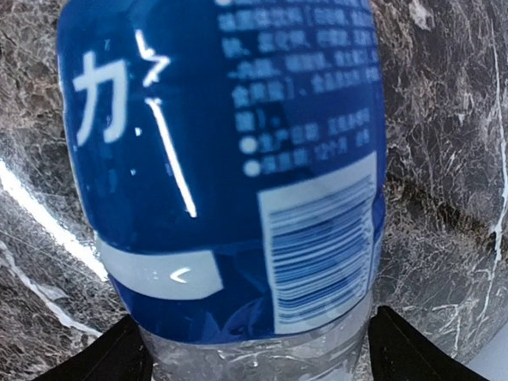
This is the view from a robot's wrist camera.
the bottle located at (x=224, y=284) position wrt fingertips: Left 1 centimeter, up 5 centimeters and back 2 centimeters
